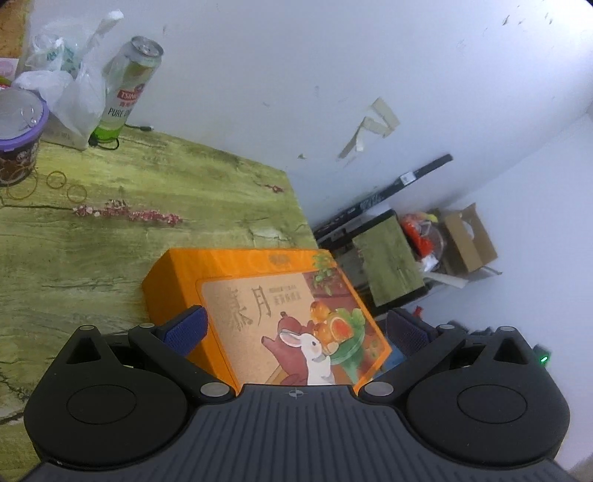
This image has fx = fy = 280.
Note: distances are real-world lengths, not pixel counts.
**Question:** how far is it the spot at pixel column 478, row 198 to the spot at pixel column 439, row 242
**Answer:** 61.5 cm

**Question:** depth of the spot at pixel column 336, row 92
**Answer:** 51.5 cm

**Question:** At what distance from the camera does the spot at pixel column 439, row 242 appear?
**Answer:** 149.8 cm

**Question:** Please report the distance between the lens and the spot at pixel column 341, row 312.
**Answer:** 46.3 cm

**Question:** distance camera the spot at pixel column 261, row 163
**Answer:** 65.8 cm

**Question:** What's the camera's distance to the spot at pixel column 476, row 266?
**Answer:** 143.5 cm

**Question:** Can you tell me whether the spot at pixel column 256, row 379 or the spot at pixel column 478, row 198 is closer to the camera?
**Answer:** the spot at pixel column 256, row 379

